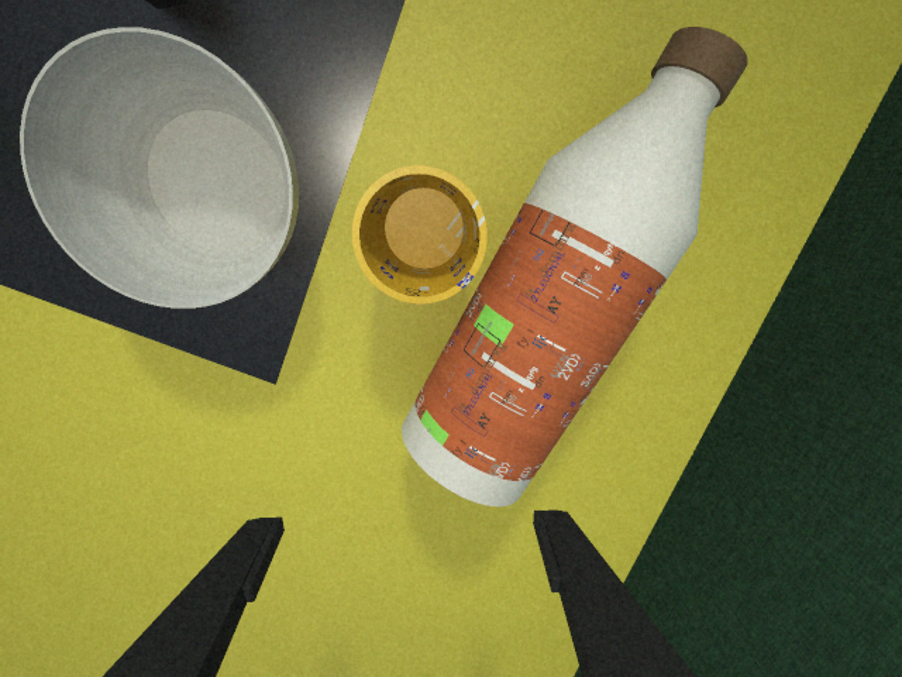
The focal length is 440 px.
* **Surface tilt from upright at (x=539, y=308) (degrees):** 63
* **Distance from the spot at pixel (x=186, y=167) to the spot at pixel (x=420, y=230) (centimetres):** 11.1
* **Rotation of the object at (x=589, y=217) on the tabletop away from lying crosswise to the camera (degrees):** 62
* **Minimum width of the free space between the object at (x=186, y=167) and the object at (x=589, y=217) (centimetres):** 7.9
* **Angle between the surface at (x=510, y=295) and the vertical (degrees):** 42
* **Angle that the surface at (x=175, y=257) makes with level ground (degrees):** 61
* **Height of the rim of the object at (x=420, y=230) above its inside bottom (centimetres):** 4.8
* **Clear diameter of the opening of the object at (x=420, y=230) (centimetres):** 4.6
